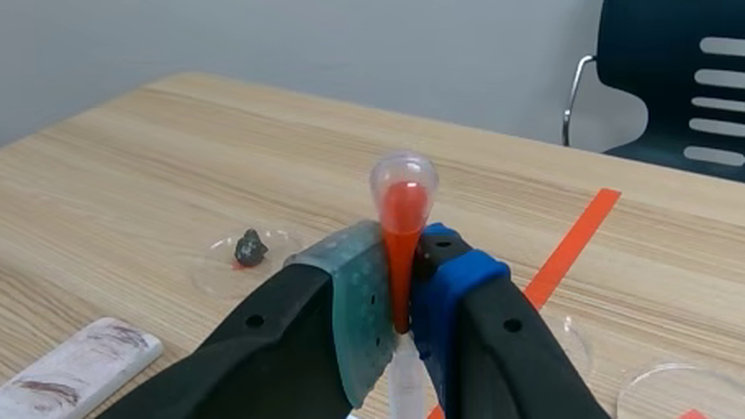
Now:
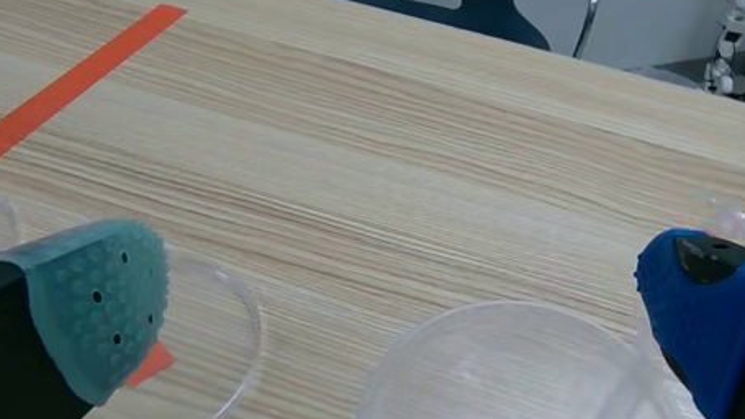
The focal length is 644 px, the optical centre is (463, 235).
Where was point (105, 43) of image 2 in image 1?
[579, 217]
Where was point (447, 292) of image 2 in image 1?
out of view
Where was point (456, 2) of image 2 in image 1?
[739, 160]
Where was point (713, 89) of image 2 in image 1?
out of view
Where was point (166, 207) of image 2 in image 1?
[670, 331]
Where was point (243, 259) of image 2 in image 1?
[737, 368]
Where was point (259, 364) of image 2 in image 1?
out of view
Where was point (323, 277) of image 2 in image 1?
out of view
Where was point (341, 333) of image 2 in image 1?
out of view
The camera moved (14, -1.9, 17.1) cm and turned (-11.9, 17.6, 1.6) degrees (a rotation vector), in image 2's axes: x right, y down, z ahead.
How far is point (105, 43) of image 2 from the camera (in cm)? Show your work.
Same point in image 1: (579, 217)
Lens distortion: small
Without the rotation = (579, 217) rotated by (11.9, -17.6, -1.6) degrees = (377, 79)
Disparity in x = 377 − 105 = 272 px
Pixels from centre = 377 − 463 = -86 px
Depth = (focal length × move right − pixels from centre × move ahead) / disparity = (644 × 14 − (-86) × 17.1) / 272 = (9016 − (-1470.6)) / 272 = 10486.6 / 272 = 38.6 cm
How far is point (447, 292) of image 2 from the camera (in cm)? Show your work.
Same point in image 1: out of view, so can't triangulate
Depth by eye ≈ 28.4 cm
